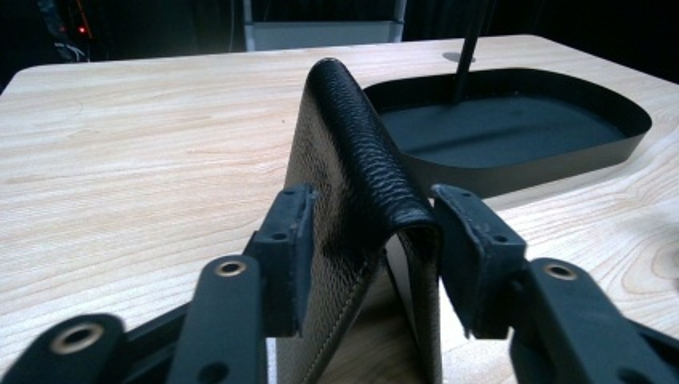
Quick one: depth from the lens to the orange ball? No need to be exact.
orange ball not visible

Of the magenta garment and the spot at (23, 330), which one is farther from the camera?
not in the image

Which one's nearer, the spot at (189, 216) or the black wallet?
the black wallet

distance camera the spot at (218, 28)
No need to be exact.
67 in

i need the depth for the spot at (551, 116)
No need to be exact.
15 in

